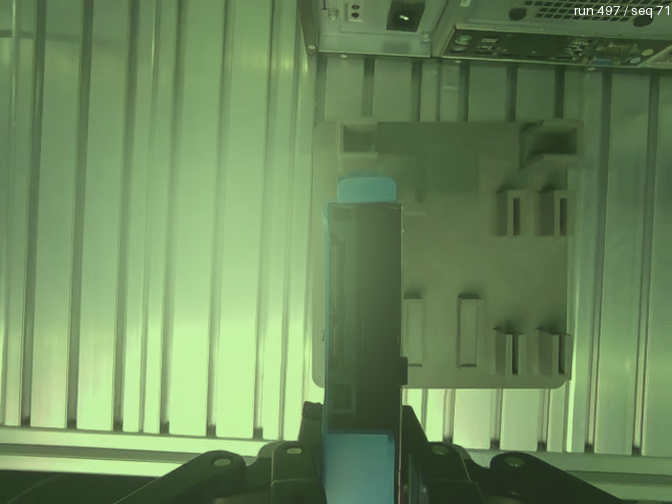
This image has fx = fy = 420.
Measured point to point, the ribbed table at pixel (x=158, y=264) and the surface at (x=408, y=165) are 8.8 inches apart.
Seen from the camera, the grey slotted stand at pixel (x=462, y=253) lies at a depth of 13.3 inches.
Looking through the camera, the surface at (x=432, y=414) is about 13.7 inches away.
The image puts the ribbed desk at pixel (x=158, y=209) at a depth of 13.7 inches.
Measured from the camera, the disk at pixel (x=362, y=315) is 5.0 inches away.
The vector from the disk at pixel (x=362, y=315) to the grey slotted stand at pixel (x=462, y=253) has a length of 9.2 inches.
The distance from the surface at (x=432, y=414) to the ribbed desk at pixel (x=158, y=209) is 11.4 inches.
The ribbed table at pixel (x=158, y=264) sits 13.7 inches from the camera.
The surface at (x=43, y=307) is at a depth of 13.8 inches.
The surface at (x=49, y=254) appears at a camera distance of 13.7 inches.
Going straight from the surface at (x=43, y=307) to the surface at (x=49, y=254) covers 1.8 inches.
